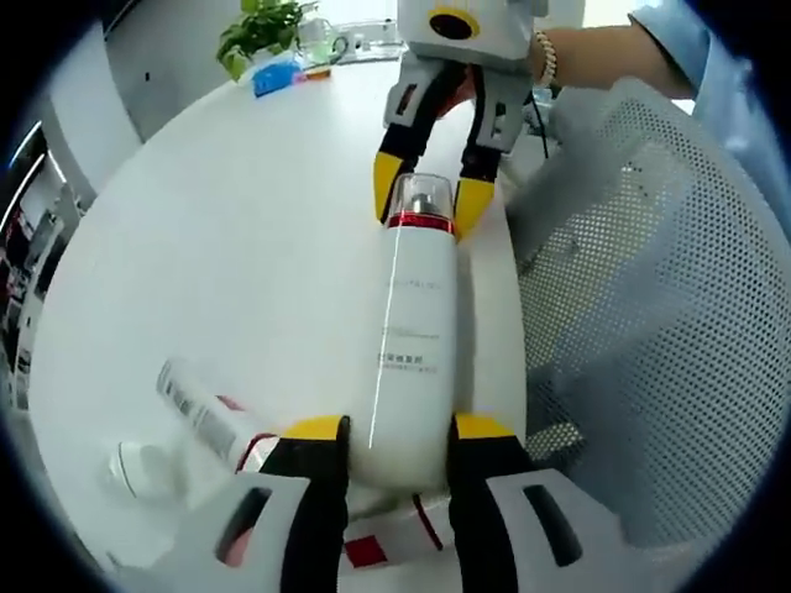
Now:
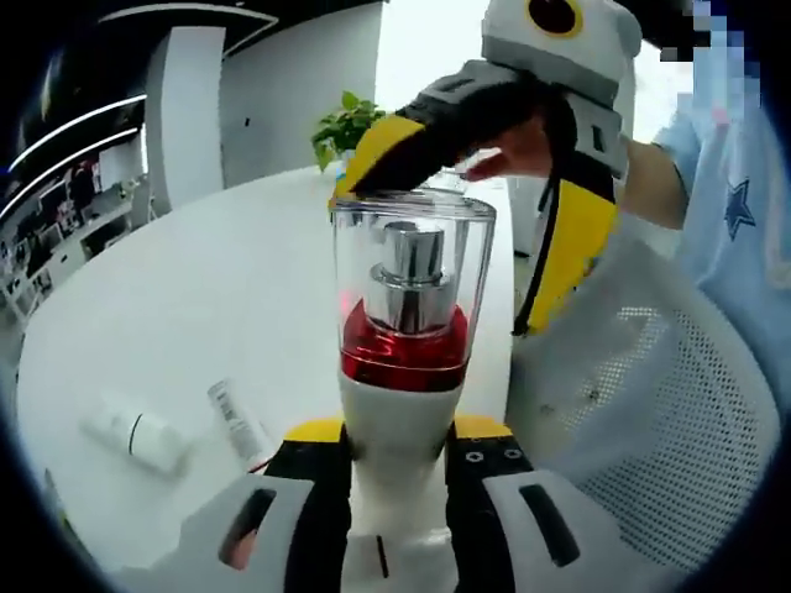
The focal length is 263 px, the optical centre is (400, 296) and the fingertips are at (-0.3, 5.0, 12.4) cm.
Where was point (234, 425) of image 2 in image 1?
[195, 418]
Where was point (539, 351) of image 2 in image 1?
[533, 202]
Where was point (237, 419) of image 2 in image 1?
[196, 408]
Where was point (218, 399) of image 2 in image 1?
[168, 392]
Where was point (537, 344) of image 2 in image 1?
[529, 193]
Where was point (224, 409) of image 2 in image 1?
[177, 402]
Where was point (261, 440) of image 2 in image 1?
[230, 422]
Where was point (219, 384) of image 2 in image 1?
[165, 368]
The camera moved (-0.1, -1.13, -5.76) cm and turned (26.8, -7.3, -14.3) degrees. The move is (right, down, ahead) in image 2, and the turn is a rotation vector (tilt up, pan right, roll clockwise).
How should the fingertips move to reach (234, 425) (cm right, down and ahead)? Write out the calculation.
Same point in image 1: (195, 418)
Lens distortion: too large to triangulate
Estimated depth: about 13.2 cm
Right of the camera: about -10.9 cm
Down from the camera: about 8.5 cm
From the fingertips = (right, down, depth) - fingertips = (-10.9, 8.5, 13.2) - (-0.3, 5.0, 12.4) = (-10.6, 3.5, 0.8) cm
Between the fingers? no
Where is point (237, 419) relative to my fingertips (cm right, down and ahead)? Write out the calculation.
Same point in image 1: (196, 408)
Lens distortion: too large to triangulate
Estimated depth: about 13.7 cm
Right of the camera: about -10.9 cm
Down from the camera: about 8.2 cm
From the fingertips = (right, down, depth) - fingertips = (-10.9, 8.2, 13.7) - (-0.3, 5.0, 12.4) = (-10.6, 3.2, 1.3) cm
Between the fingers? no
